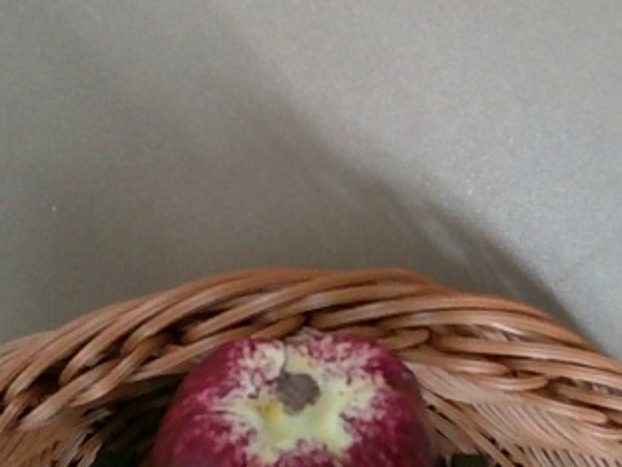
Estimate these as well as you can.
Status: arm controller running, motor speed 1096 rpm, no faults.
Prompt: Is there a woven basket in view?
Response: Yes, a brown woven basket is in view.

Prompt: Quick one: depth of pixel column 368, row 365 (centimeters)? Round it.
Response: 14 cm.

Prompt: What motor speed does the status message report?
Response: 1096 rpm

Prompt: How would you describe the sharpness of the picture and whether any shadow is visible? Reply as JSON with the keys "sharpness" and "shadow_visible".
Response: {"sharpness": "slightly soft", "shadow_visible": true}

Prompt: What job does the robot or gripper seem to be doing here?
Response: Probably picking fruit from, or placing it in, a basket.

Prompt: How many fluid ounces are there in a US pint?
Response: 16 fluid ounces

